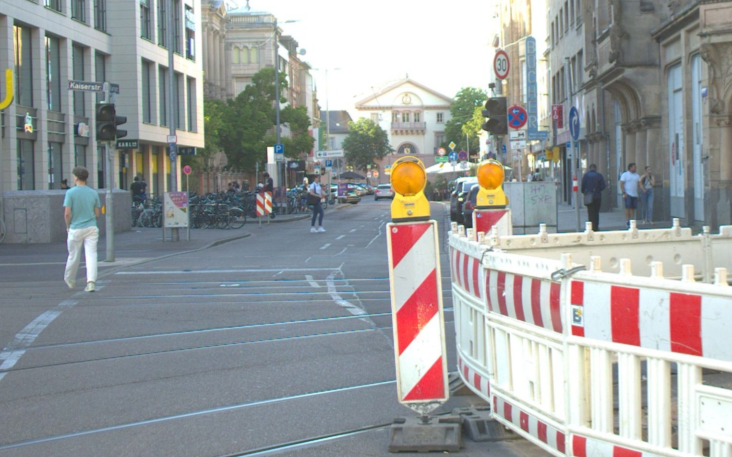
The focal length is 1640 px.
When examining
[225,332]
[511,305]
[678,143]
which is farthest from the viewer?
[678,143]

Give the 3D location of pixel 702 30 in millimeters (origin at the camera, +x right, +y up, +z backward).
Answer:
(8418, 4939, -41054)

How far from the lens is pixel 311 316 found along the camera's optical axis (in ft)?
57.8

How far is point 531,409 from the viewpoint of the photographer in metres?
8.90

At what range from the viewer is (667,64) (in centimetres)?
4587

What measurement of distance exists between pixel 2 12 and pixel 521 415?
57.1 m

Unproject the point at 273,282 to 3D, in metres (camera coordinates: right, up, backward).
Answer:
(-1.30, -0.76, -23.16)

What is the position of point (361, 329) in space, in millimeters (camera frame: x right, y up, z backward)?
(-42, -965, -15871)

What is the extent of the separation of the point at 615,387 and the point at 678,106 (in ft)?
129

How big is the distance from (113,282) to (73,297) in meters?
2.72

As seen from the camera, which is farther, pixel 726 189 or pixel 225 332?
pixel 726 189

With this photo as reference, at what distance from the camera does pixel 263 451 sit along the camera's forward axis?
9.09m

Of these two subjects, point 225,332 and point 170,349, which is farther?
point 225,332

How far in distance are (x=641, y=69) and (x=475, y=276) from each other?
36044 millimetres

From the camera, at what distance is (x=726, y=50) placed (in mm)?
35504

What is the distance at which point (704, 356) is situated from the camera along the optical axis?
6699 mm

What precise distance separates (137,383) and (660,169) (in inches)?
1302

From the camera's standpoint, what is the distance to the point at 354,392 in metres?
11.4

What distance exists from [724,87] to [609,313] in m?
29.7

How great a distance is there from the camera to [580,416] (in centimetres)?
752

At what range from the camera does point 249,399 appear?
11375 mm

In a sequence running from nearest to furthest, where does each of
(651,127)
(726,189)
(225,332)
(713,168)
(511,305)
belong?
(511,305) → (225,332) → (726,189) → (713,168) → (651,127)
